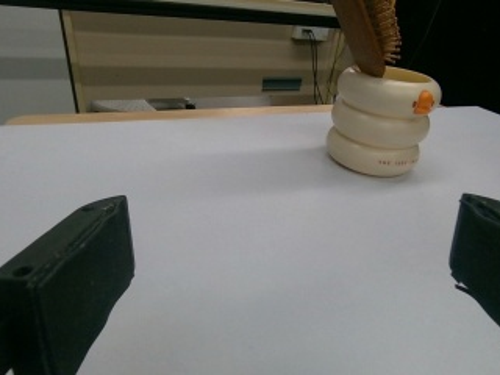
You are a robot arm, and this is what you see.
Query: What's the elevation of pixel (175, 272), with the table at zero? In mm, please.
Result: 0 millimetres
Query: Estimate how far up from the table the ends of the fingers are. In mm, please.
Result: 96 millimetres
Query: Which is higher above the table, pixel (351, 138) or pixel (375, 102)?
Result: pixel (375, 102)
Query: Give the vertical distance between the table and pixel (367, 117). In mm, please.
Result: 61 millimetres
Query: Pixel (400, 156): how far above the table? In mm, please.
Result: 27 millimetres
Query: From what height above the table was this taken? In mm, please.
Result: 157 millimetres
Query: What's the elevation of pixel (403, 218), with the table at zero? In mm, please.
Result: 0 millimetres
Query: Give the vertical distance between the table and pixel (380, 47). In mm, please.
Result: 125 millimetres
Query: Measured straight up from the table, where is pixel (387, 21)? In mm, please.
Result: 146 millimetres
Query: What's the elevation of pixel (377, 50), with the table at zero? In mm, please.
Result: 123 millimetres
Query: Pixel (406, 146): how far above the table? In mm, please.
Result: 39 millimetres
